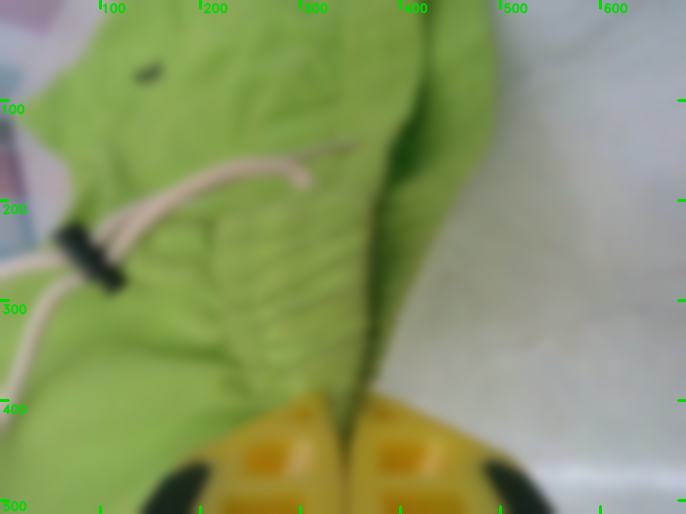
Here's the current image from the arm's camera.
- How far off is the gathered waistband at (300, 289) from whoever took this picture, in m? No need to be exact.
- 0.11 meters
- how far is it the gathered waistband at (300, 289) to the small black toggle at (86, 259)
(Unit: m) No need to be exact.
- 0.07 meters
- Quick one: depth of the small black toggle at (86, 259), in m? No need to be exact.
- 0.12 meters
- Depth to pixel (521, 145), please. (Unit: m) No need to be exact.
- 0.21 meters
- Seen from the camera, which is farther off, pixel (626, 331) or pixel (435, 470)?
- pixel (626, 331)
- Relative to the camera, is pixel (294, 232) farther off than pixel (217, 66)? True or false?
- false
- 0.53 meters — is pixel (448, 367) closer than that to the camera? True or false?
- true
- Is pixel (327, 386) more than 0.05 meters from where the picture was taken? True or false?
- true
